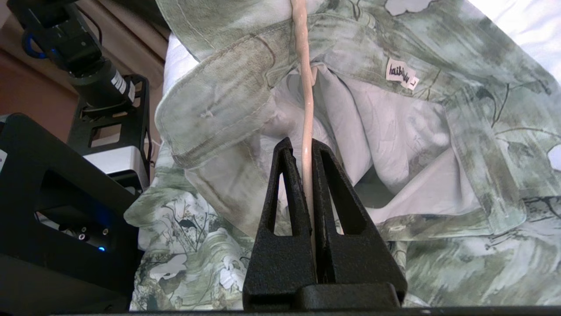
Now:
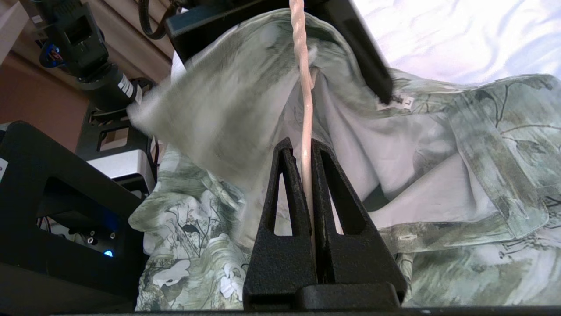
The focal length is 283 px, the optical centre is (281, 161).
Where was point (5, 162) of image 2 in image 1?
[4, 154]
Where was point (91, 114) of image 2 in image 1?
[82, 110]
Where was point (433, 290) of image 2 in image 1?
[423, 278]
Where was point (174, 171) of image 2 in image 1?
[171, 167]
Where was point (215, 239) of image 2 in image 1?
[214, 233]
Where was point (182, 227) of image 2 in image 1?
[179, 222]
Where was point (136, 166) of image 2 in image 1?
[129, 163]
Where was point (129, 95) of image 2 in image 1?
[121, 92]
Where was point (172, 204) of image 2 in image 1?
[169, 199]
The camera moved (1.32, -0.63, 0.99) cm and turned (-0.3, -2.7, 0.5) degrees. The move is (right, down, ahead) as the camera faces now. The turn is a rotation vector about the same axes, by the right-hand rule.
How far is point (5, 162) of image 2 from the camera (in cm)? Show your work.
Same point in image 1: (4, 154)
Lens distortion: small
Corrected for the turn = (4, 154) rotated by (0.3, 2.7, -0.5) degrees = (29, 155)
Parallax in x = 29 - 5 = 24 px
Pixels from centre = 29 - 281 = -252 px
Depth = (focal length * move right - pixels from centre * move ahead) / parallax = (283 * 1.32 - (-252) * 0.99) / 24 = (373.56 - (-249.48)) / 24 = 623.04 / 24 = 26.0 cm
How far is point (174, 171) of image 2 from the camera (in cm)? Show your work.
Same point in image 1: (171, 167)
Lens distortion: small
Corrected for the turn = (171, 167) rotated by (0.3, 2.7, -0.5) degrees = (186, 166)
Parallax in x = 186 - 174 = 12 px
Pixels from centre = 186 - 281 = -95 px
Depth = (focal length * move right - pixels from centre * move ahead) / parallax = (283 * 1.32 - (-95) * 0.99) / 12 = (373.56 - (-94.05)) / 12 = 467.61 / 12 = 39.0 cm
